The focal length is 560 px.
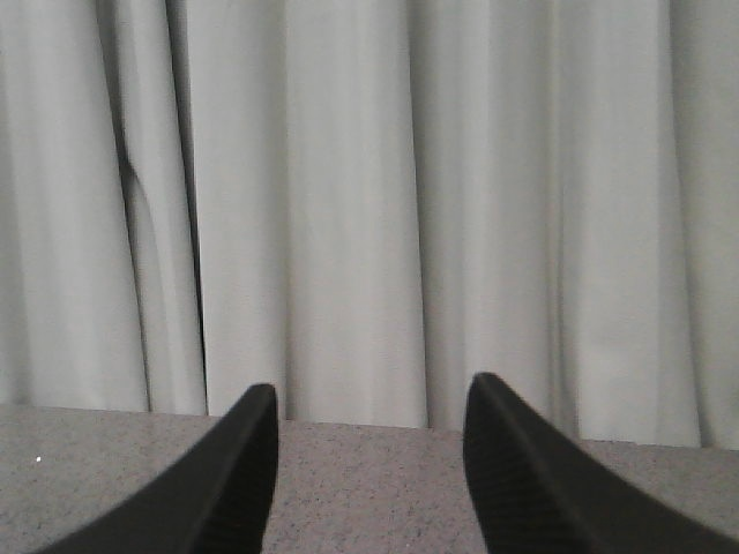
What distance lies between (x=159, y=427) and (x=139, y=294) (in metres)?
0.16

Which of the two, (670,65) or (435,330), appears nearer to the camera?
(670,65)

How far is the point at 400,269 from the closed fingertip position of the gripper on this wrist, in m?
0.51

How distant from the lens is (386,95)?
59.6cm

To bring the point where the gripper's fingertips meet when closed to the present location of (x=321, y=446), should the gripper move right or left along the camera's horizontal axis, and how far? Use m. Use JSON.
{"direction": "left", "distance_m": 0.056}

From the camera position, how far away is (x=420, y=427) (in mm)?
652

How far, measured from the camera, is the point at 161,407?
2.303 feet

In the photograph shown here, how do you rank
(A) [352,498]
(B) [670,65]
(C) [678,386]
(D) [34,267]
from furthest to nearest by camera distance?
(D) [34,267], (C) [678,386], (B) [670,65], (A) [352,498]

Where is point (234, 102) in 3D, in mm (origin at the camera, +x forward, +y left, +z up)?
(623, 152, 179)

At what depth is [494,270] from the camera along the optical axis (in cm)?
61.6

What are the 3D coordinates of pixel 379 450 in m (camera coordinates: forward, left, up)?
(0.597, -0.006, -0.196)

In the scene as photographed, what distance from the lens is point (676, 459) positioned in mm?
582

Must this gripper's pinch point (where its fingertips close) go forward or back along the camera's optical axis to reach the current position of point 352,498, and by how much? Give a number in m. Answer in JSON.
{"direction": "forward", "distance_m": 0.391}

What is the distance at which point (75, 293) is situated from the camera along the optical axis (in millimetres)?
695

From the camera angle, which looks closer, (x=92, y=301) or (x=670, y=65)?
(x=670, y=65)

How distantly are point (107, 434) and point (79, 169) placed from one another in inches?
11.96

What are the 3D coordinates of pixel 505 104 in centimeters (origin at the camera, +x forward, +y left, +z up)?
(59.1, -13.7, 16.8)

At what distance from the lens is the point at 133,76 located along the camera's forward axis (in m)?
0.65

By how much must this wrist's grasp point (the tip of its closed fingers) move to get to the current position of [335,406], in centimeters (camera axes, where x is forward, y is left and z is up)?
(56.9, 4.7, -14.0)

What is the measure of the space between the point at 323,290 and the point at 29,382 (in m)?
0.41

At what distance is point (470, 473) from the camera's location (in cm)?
11.2

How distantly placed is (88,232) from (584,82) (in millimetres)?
579

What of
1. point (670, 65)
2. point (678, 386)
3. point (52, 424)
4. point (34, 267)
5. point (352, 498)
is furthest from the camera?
point (34, 267)

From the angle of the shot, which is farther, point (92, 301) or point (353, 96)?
point (92, 301)

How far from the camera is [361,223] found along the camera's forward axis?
63.4 centimetres

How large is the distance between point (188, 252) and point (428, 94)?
330mm

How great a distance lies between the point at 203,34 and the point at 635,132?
0.46 m
